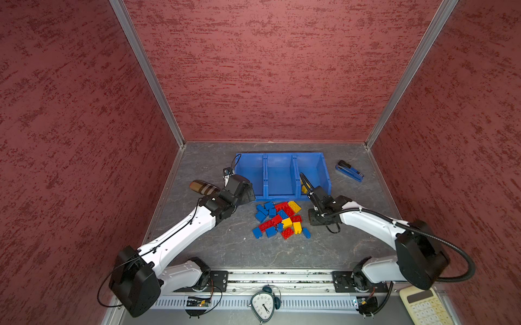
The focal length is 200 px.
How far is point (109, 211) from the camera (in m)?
0.712
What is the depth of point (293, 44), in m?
0.818
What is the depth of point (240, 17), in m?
0.744
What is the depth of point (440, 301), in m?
0.715
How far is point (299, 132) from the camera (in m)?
1.208
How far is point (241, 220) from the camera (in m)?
0.921
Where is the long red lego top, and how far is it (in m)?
(285, 206), 0.945 m
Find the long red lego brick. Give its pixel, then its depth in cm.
(278, 219), 88.9 cm
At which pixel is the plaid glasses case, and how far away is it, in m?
(201, 187), 0.990 m
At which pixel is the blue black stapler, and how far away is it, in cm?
(345, 168), 107.6 cm
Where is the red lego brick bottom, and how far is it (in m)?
(286, 234), 0.861 m
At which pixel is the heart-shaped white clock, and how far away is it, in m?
(263, 304), 0.681 m
